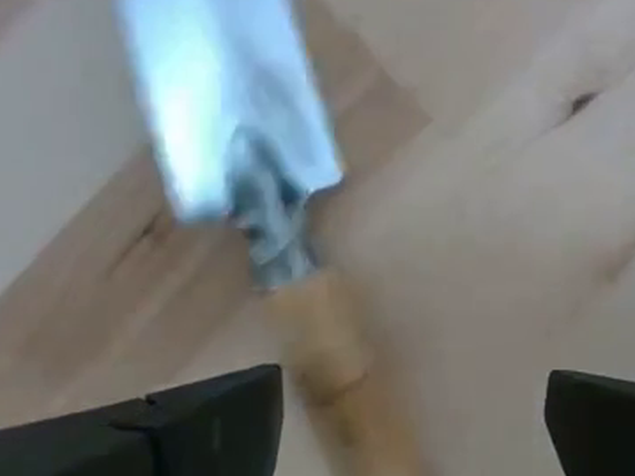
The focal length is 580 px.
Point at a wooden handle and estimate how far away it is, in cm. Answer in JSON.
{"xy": [359, 425], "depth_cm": 11.7}
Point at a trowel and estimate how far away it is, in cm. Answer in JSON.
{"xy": [246, 156], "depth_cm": 10.5}
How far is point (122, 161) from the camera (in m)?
0.116
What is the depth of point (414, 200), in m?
0.117
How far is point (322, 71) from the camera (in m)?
0.114
